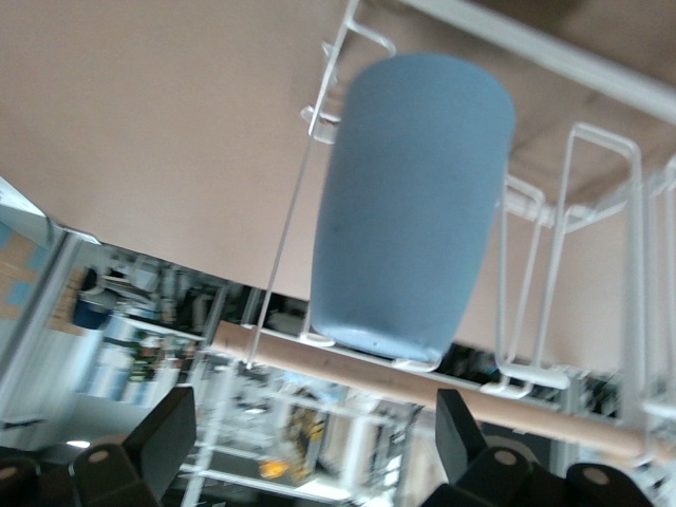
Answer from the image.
Verify: TCP axis passes within 1 cm of the wooden dowel @ (359, 370).
Options: No | Yes
No
State the distance between the gripper fingertips and the cup holder @ (635, 275).
Options: 38.3 cm | 19.3 cm
19.3 cm
Would the gripper still be short of the wooden dowel @ (359, 370) after advancing 4.2 cm in the direction it points?
Options: Yes | No
No
